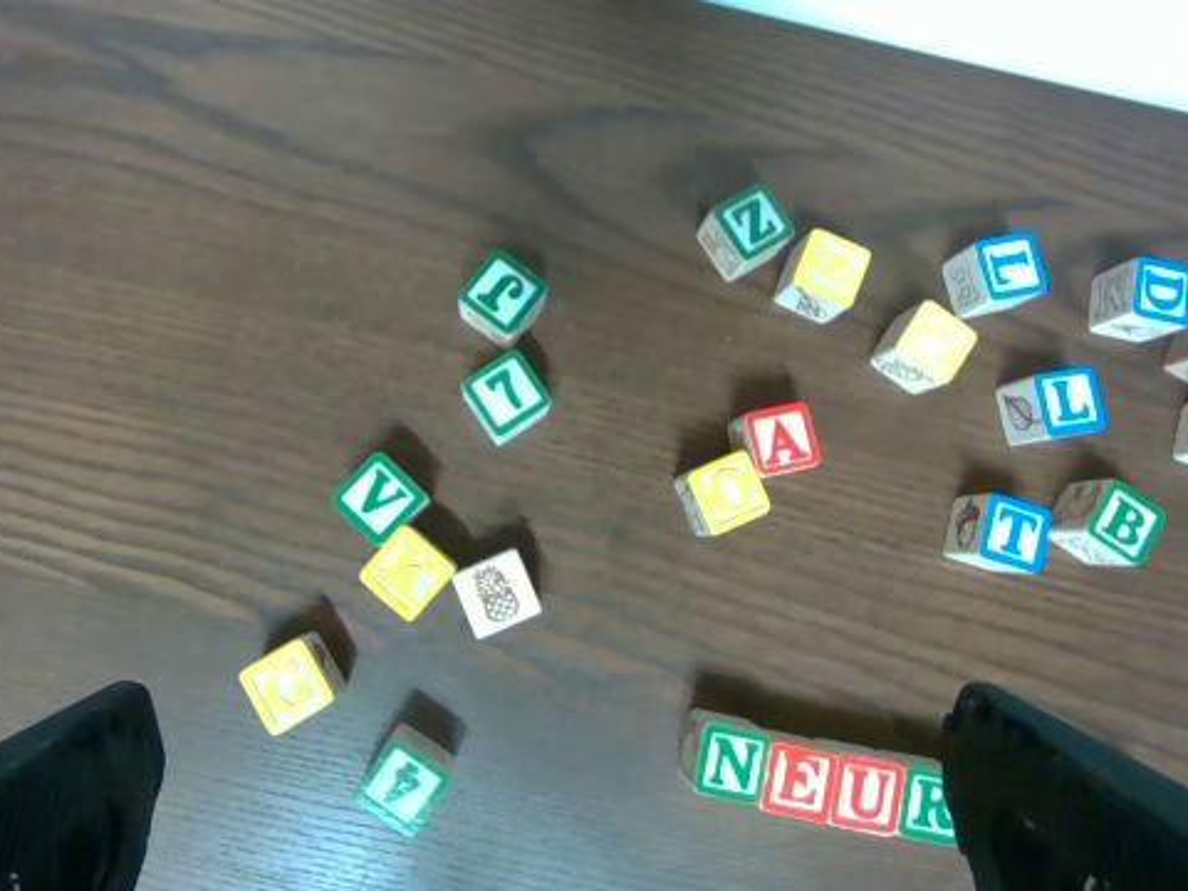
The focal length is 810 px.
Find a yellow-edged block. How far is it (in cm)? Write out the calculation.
Pixel: (293, 679)
Edges: (272, 651), (311, 714)
Size in pixels = sqrt((311 - 272)**2 + (714 - 651)**2) = 74 px
Physical size ~ 3.1 cm
Depth = focal length * physical size / size in pixels = 810 * 3.1 / 74 = 33.9 cm
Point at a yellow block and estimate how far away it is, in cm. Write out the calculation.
Pixel: (407, 570)
Edges: (382, 600), (431, 545)
Size in pixels = sqrt((431 - 382)**2 + (600 - 545)**2) = 74 px
Physical size ~ 3.1 cm
Depth = focal length * physical size / size in pixels = 810 * 3.1 / 74 = 33.9 cm
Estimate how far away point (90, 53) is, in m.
0.396
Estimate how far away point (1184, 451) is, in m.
0.398
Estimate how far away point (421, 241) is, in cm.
39.4
